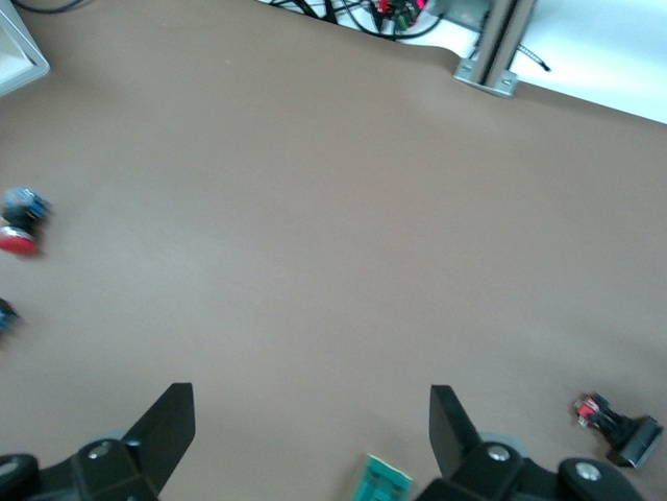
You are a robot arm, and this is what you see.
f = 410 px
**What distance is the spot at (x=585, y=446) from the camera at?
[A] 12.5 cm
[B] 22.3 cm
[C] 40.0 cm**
C

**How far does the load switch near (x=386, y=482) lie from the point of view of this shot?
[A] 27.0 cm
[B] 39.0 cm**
B

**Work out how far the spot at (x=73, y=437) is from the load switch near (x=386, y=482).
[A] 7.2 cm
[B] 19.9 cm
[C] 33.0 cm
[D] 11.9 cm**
C

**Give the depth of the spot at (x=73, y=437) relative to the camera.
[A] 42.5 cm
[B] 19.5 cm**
A

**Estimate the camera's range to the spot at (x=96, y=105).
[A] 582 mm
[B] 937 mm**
A

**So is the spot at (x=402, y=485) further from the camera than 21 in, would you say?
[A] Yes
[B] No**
B

